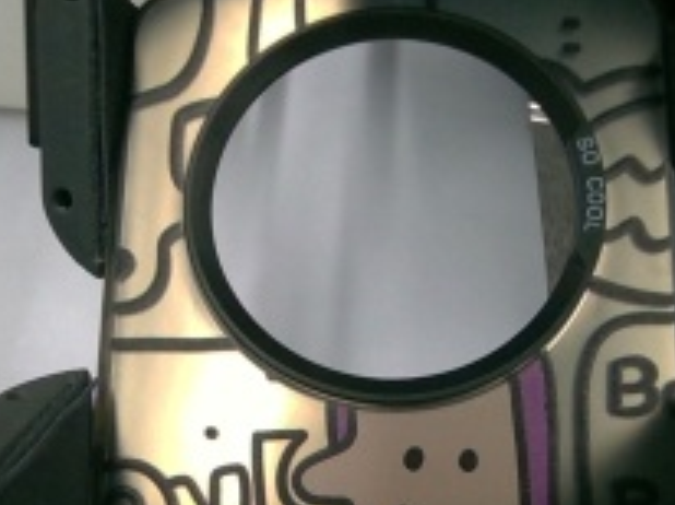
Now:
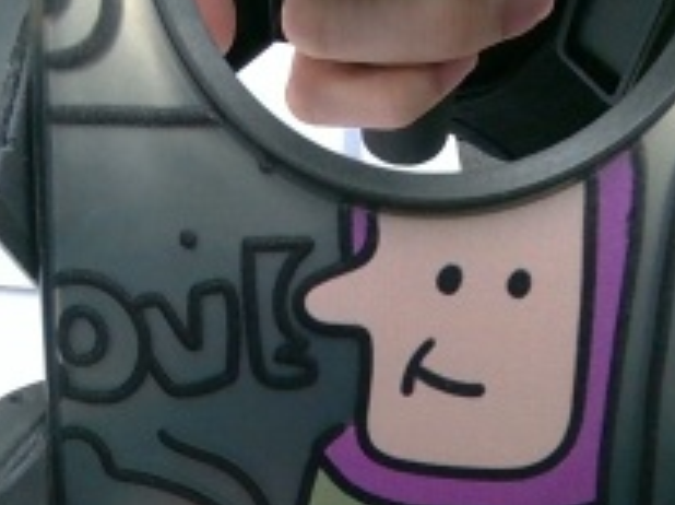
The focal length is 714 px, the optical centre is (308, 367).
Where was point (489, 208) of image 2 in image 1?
moved
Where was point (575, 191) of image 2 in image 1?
moved
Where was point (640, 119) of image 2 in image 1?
moved
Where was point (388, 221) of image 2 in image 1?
moved
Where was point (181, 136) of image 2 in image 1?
moved
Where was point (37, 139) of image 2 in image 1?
moved
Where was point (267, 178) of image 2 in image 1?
moved
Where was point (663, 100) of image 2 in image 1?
moved
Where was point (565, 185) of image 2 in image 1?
moved
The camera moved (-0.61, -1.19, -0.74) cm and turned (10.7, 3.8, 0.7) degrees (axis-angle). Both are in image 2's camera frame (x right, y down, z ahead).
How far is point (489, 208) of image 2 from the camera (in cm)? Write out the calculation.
Match in image 1: it moved, so can't triangulate
Estimated depth ≈ 6.3 cm
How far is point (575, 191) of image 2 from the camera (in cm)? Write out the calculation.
Match in image 1: it moved, so can't triangulate
Estimated depth ≈ 6.3 cm
